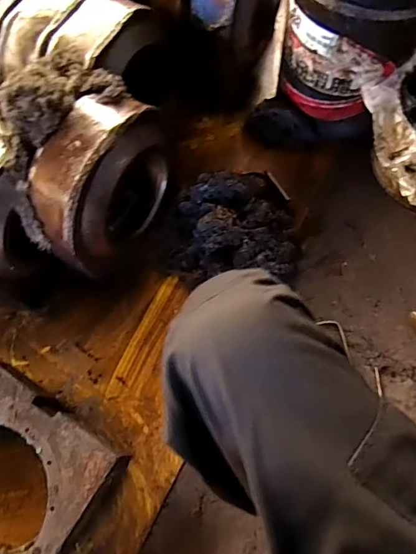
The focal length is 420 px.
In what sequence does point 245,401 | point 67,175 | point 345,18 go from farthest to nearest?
point 345,18, point 67,175, point 245,401

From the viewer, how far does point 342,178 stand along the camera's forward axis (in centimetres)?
92.8

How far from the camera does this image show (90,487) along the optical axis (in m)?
0.619

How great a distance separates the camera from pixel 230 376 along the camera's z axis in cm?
31.7

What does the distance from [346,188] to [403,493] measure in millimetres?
712

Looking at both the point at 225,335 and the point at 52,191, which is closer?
the point at 225,335

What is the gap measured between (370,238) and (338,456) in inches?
25.51

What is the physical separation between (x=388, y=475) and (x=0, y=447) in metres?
0.687

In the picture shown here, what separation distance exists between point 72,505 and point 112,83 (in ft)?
2.095

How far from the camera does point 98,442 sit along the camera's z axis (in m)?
0.649

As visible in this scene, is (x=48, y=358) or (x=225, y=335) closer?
(x=225, y=335)

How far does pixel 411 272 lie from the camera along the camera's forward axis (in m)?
0.853

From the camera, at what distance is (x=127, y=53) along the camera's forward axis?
30.00 inches

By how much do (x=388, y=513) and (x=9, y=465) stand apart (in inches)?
26.72

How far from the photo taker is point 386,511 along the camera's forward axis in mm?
309

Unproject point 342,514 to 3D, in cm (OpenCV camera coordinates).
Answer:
(10.0, 17.7, 31.3)

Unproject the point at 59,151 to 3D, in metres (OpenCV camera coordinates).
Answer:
(-0.217, -0.183, 0.615)

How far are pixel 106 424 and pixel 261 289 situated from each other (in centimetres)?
54.5

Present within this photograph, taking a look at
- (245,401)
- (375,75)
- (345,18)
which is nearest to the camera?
(245,401)

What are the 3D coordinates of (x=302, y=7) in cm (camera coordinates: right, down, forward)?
(16.7, -47.7, 74.5)

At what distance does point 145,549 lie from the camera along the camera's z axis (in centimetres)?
69.1

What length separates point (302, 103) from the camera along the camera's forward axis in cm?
91.6
